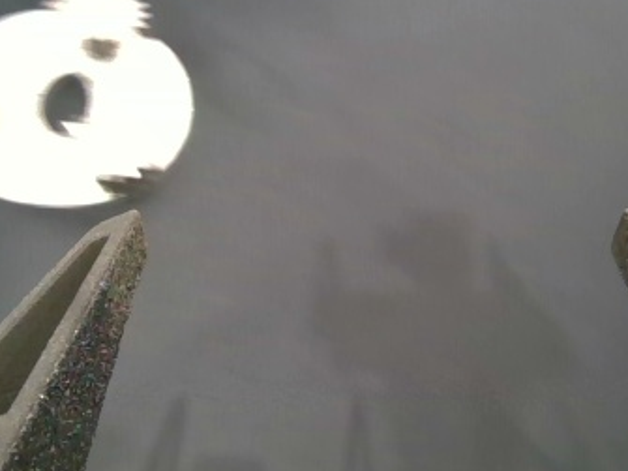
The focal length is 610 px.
The 3D distance between the spot at x=250, y=379 and the spot at x=568, y=235 comes to 9 inches.
Relative to the camera, the spot at x=53, y=368 sits at a depth of 3 inches.
Measured in 3D, the distance from the spot at x=224, y=164 to the spot at x=169, y=122 is 2 inches.
The actual distance between the spot at x=255, y=310 and the spot at x=53, y=368 is close to 11 inches.
Along the camera's viewing axis, the spot at x=568, y=235 is 16 inches out.
In this image, the depth of the spot at x=255, y=310 is roughly 15 inches.
